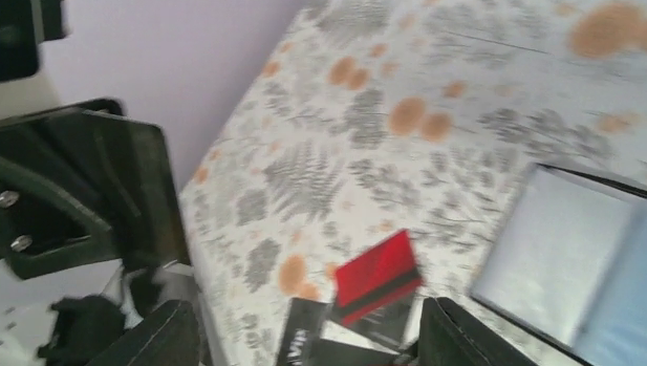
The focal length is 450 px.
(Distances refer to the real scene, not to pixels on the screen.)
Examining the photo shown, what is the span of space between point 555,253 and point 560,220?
0.021 m

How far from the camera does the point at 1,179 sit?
0.566 ft

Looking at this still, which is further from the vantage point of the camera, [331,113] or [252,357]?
[331,113]

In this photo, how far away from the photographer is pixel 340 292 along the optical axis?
1.345 ft

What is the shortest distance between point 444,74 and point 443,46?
0.116ft

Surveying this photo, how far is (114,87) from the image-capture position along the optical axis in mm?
667

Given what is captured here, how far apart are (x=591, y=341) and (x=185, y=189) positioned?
632 millimetres

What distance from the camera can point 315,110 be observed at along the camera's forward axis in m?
0.558

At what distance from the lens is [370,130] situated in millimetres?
467

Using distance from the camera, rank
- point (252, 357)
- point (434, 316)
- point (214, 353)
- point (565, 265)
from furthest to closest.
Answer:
point (214, 353)
point (252, 357)
point (565, 265)
point (434, 316)

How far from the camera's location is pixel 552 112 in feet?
1.085

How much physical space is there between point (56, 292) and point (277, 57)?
0.557 m

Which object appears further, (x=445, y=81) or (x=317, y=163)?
(x=317, y=163)

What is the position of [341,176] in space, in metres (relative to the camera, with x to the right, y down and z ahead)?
(0.018, -0.007, 0.472)

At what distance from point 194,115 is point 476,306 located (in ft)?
1.872

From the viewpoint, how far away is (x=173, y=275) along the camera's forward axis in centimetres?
14.7

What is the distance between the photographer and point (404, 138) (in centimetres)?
42.8

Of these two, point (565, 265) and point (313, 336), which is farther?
point (313, 336)

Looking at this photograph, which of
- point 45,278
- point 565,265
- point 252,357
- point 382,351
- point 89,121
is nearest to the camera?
point 89,121

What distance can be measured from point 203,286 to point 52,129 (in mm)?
425

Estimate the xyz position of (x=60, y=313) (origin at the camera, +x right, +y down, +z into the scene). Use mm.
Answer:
(-272, 134, 458)

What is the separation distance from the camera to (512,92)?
36.1 centimetres

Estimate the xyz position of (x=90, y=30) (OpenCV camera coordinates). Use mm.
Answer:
(-333, -217, 617)
